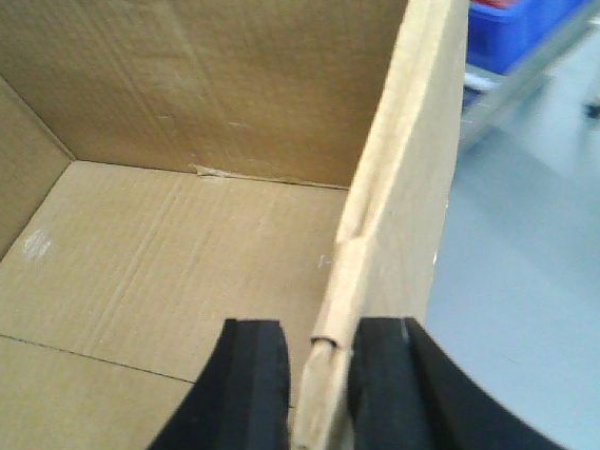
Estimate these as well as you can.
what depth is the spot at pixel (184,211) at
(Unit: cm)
37.4 centimetres
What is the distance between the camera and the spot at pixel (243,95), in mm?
305 millimetres
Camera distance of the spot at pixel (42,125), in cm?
39.2 centimetres
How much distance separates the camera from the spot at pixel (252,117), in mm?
320 millimetres
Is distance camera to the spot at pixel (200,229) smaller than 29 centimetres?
no
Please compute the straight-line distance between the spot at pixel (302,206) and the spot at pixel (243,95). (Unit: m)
0.086 metres
